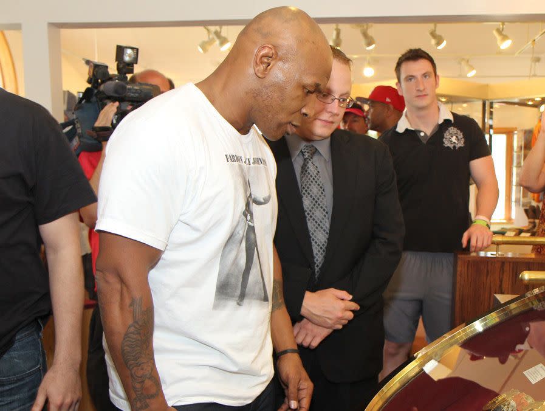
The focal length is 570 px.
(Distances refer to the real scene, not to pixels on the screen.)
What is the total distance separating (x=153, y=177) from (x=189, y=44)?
8.84 m

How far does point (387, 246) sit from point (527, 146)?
9.54 meters

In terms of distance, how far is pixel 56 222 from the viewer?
1.44 metres

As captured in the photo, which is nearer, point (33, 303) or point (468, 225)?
point (33, 303)

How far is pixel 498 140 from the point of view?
448 inches

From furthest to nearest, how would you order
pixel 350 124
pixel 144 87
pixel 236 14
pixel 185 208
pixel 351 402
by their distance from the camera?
pixel 350 124 > pixel 236 14 > pixel 144 87 > pixel 351 402 > pixel 185 208

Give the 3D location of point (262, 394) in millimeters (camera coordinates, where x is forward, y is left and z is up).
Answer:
(1387, 25, -459)

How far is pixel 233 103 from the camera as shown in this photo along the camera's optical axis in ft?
4.00

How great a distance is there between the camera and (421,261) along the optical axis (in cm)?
279

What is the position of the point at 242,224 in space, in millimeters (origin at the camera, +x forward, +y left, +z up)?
(1204, 63, -40)

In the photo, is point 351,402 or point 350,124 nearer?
point 351,402

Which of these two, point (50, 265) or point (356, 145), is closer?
point (50, 265)

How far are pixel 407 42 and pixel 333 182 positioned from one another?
8.36 meters

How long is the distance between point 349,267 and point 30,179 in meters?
1.07

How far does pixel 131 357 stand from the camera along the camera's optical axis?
107cm

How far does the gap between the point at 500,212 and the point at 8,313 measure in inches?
430

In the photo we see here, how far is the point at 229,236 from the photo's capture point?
3.82 feet

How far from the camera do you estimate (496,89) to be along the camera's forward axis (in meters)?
9.81

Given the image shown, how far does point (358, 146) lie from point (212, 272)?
1.04 metres

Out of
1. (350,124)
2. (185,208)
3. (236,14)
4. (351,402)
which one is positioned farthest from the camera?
(350,124)

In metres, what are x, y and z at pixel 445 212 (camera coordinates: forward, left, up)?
(2.75, -0.83, -0.03)

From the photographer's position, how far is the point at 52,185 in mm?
1412

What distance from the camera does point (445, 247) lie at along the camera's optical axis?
2.74 metres
